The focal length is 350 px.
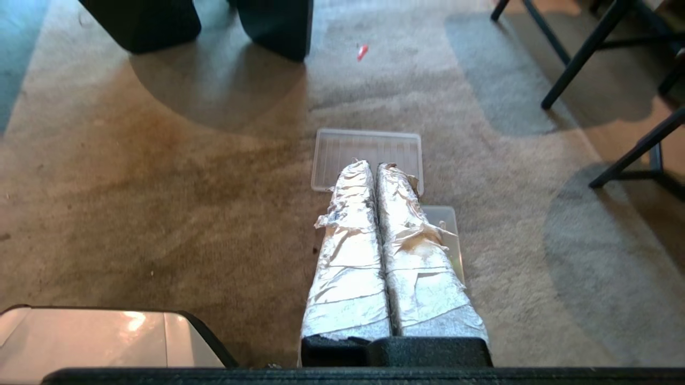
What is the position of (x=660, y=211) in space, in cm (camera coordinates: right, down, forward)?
(77.3, 3.5, 83.6)

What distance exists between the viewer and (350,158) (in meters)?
0.87

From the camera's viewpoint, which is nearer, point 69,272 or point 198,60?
point 69,272

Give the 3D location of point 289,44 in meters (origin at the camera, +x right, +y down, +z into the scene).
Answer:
(-0.155, -0.442, 0.996)

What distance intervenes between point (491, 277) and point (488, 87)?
57.2cm

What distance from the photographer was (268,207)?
2.691 feet

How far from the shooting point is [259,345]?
68.0 cm

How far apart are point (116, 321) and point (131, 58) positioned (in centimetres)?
91.4

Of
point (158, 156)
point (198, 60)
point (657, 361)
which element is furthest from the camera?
point (198, 60)

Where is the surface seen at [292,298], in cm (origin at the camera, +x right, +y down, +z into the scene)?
(-10.6, 21.2, 72.3)

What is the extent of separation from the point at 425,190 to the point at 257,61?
646mm

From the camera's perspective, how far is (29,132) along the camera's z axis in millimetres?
921

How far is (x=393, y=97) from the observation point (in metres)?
0.99

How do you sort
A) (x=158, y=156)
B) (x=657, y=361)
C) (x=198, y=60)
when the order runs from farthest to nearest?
(x=198, y=60) > (x=158, y=156) > (x=657, y=361)

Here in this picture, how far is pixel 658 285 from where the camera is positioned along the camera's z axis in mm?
751

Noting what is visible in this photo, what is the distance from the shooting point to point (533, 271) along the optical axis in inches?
29.75

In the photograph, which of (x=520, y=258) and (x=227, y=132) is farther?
(x=227, y=132)

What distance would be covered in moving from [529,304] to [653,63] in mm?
958

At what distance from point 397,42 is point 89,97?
928 mm

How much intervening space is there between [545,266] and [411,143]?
1.394 ft

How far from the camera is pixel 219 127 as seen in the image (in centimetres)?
93.1

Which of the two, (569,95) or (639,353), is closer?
(639,353)

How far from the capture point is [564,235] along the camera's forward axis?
2.623 feet
